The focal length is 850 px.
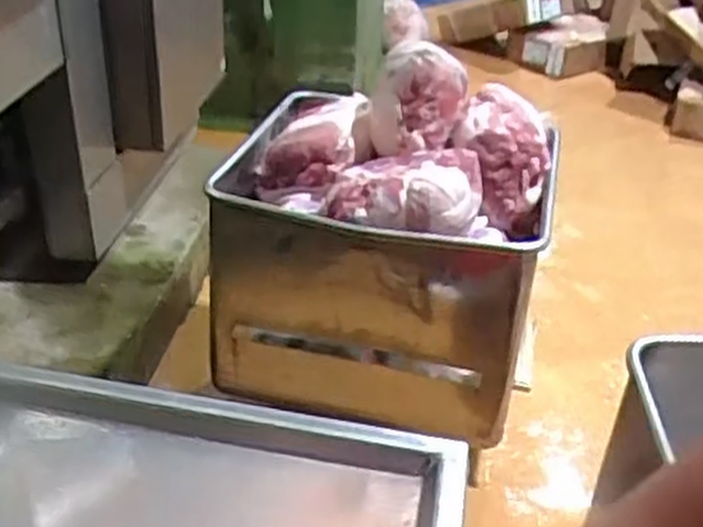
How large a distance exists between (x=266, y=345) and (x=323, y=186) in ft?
1.211

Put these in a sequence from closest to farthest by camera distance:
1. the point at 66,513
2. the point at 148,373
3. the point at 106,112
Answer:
the point at 66,513 < the point at 106,112 < the point at 148,373

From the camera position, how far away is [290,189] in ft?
6.038

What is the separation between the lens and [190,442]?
34.04 inches

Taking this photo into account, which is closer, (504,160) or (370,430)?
(370,430)

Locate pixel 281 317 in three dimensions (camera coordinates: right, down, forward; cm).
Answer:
(-14.0, 10.7, 169.7)

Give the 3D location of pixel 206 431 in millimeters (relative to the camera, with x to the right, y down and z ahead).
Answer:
(-150, 174, 876)

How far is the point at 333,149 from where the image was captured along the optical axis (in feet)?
6.019

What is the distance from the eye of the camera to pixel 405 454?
2.844ft

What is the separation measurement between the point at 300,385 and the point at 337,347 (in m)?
0.167

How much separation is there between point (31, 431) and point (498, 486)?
1274mm

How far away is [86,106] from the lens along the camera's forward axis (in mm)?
1978

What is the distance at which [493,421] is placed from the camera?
173.7cm

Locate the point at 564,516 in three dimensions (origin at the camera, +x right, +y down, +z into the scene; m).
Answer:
(0.461, 0.548, 1.881)

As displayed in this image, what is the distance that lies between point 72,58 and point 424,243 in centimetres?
89.4

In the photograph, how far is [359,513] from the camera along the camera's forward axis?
815mm

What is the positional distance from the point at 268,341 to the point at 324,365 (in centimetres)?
12.1

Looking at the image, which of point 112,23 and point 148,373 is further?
point 148,373

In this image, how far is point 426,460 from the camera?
0.860 m

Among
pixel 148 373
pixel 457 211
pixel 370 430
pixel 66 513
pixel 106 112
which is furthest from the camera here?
pixel 148 373

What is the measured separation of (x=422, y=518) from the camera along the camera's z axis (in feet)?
2.669

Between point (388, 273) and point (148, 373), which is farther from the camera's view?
point (148, 373)

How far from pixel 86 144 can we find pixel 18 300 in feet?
1.387
